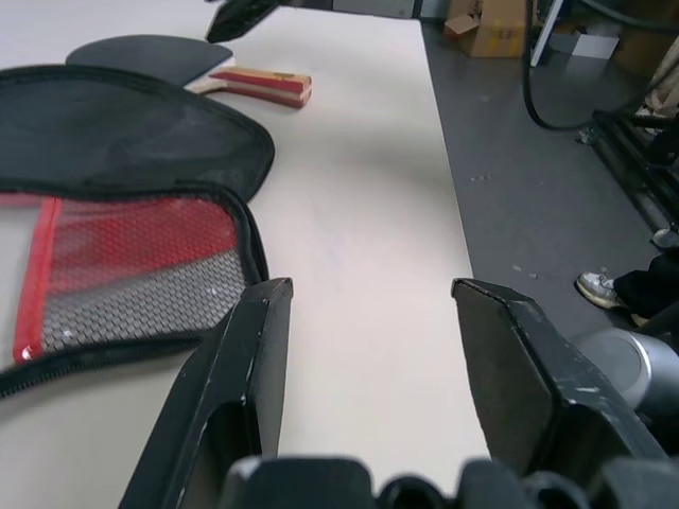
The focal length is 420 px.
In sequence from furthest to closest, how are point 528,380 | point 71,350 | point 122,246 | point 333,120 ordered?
point 333,120 → point 122,246 → point 71,350 → point 528,380

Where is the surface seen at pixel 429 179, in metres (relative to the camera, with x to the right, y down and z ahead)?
(0.073, -0.062, 0.336)

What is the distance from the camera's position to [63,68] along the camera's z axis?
38.9 centimetres

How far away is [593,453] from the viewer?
0.205ft

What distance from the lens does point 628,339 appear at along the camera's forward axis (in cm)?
31.6

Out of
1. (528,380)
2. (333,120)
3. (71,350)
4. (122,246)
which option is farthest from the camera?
(333,120)

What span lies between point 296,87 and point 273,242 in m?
0.197

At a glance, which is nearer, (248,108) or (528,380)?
(528,380)

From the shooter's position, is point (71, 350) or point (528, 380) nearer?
point (528, 380)

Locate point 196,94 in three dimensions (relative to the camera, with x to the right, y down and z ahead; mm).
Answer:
(-127, -145, 372)

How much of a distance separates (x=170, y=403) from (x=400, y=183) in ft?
0.941

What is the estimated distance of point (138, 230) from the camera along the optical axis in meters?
0.249

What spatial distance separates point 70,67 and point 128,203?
0.231m

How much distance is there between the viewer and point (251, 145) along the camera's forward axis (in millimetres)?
336

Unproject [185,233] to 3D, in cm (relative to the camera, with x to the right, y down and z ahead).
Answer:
(-9.3, -1.4, 25.3)

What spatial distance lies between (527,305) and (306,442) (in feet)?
0.448

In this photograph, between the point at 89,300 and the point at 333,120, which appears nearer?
the point at 89,300

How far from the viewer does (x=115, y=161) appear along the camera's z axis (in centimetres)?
29.7

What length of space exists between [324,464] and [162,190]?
252 mm

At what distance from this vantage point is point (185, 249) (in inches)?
9.62

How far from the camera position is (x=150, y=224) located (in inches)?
10.00

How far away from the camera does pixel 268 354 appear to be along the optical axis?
0.072m

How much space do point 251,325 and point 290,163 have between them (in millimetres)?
276
